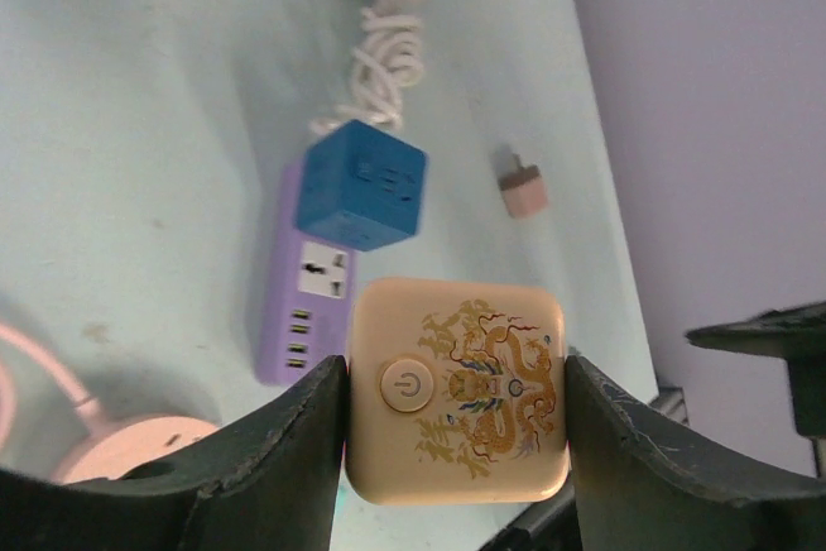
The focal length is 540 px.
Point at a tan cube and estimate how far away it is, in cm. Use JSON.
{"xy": [460, 430], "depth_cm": 13.1}
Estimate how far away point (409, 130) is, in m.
0.470
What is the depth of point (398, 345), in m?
0.131
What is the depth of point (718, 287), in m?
0.723
